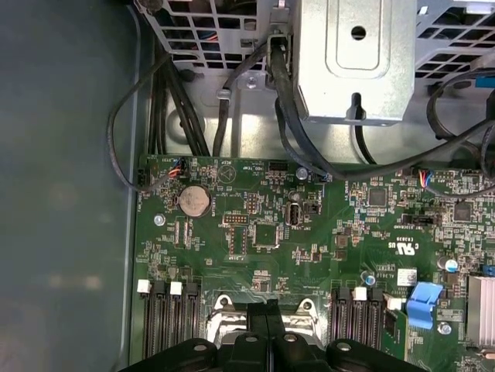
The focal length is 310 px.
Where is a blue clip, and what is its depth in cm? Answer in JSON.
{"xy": [421, 301], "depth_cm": 20.1}
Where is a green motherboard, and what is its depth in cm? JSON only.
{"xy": [246, 230], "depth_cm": 20.7}
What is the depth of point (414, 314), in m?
0.199
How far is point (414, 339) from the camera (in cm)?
20.4
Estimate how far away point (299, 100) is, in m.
0.131
